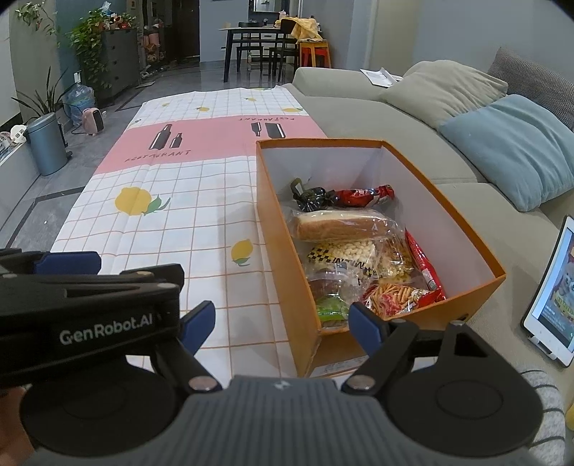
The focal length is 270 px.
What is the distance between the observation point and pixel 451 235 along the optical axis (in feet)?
0.92

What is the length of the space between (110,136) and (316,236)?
208.6 centimetres

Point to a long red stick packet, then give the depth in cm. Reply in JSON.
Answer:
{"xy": [423, 265], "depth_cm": 29.7}

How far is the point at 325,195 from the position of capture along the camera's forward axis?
36.1 centimetres

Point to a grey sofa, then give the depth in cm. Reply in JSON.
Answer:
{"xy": [358, 104], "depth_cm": 92.6}

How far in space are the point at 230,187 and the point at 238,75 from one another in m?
3.65

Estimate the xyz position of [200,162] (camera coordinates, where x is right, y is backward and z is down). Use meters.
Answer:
(-0.178, -0.530, -0.169)

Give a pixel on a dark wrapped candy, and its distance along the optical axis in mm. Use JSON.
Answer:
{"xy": [311, 196], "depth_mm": 356}

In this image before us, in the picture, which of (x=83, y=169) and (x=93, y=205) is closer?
(x=93, y=205)

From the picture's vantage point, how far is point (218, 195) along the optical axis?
1.470ft

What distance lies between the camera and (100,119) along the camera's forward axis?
1658 mm

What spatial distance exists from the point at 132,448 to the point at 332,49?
3.25 metres

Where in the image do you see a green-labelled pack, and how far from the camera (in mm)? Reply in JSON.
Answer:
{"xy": [331, 306], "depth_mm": 264}

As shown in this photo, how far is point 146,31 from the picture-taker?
11.170 feet

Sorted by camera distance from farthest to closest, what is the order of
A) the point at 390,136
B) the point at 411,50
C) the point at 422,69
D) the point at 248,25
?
1. the point at 248,25
2. the point at 411,50
3. the point at 422,69
4. the point at 390,136

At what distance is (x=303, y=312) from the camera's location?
0.653 feet

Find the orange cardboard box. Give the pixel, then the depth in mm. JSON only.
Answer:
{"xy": [358, 229], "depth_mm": 313}

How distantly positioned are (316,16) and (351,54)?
123.2 cm

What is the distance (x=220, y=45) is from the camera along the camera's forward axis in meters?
3.80

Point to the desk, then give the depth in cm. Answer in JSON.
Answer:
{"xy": [172, 200], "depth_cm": 43.5}

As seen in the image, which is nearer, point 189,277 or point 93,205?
point 189,277

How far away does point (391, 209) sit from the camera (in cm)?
38.1

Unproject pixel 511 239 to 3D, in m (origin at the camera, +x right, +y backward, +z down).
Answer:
(0.454, -0.396, -0.007)
